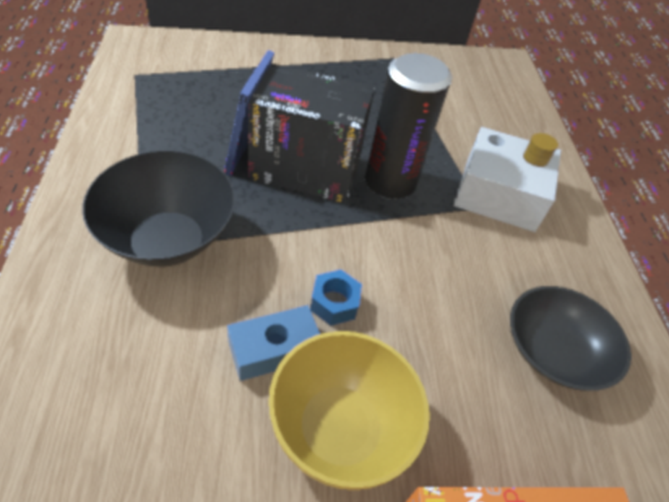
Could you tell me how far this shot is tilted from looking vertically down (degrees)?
39 deg
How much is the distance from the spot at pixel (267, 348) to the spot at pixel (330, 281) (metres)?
0.085 m
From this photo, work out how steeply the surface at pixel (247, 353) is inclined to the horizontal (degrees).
1 deg
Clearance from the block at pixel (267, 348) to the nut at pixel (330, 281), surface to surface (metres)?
0.009 m
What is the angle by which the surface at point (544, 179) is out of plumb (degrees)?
90 deg
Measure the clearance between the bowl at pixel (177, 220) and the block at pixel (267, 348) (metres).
0.061 m
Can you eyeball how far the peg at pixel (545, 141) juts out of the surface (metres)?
0.022 m
